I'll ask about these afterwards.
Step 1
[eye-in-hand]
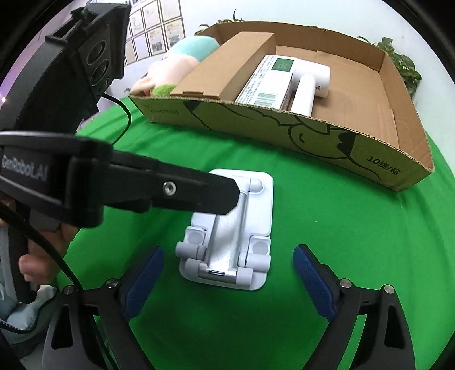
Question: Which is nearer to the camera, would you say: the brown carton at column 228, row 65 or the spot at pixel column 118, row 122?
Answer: Should be the brown carton at column 228, row 65.

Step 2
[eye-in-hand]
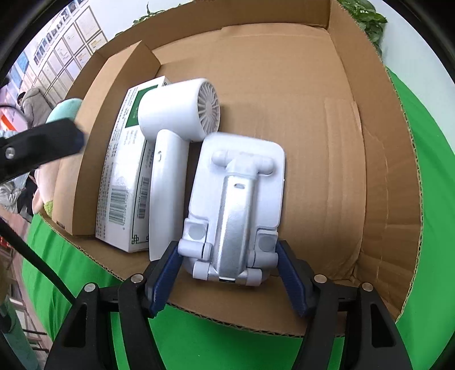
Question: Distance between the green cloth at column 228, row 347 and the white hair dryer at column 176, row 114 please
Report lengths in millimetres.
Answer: My estimate is 194mm.

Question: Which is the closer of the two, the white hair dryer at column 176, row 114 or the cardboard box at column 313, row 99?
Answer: The white hair dryer is closer to the camera.

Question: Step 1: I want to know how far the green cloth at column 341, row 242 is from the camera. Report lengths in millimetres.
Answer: It's roughly 121mm from the lens.

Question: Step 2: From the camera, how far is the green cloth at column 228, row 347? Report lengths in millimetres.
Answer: Estimated at 112mm.

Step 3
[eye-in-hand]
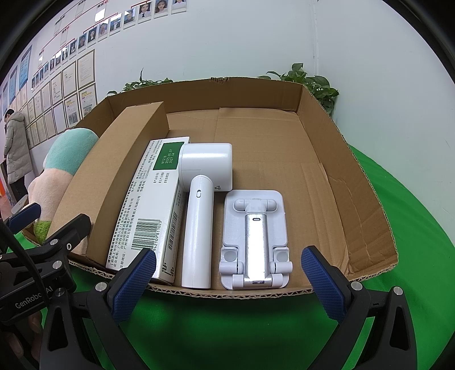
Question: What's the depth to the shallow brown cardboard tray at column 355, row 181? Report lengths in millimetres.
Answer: Maybe 156mm.

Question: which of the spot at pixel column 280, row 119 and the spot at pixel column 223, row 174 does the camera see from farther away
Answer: Looks like the spot at pixel column 280, row 119.

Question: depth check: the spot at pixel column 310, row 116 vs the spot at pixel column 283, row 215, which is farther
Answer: It would be the spot at pixel column 310, row 116.

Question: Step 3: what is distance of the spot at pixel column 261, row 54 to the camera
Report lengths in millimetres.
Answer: 786mm from the camera.

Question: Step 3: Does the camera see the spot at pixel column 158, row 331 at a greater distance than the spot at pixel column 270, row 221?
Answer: No

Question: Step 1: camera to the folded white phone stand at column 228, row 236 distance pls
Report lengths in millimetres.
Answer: Close to 124mm.

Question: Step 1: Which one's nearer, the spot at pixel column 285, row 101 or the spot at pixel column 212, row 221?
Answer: Going with the spot at pixel column 212, row 221.

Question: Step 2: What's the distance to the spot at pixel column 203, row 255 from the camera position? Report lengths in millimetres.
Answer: It's about 109mm away.

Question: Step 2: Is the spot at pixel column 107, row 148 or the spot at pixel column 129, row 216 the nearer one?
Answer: Looks like the spot at pixel column 129, row 216.

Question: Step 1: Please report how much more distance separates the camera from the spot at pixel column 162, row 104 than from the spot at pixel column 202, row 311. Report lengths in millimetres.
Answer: 101mm farther.

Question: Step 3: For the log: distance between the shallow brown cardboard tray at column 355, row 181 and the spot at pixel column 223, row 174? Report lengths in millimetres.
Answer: Just about 148mm.

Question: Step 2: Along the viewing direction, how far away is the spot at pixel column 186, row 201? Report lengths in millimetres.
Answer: It's roughly 147mm from the lens.

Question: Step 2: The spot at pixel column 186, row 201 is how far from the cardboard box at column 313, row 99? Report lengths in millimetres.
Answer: roughly 152mm

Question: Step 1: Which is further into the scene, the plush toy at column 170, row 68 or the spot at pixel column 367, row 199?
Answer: Farther: the plush toy at column 170, row 68

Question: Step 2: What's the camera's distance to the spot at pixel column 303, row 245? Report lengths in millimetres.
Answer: The spot at pixel column 303, row 245 sits about 126mm away.

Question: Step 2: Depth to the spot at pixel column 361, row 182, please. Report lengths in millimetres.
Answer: I'd estimate 115mm.

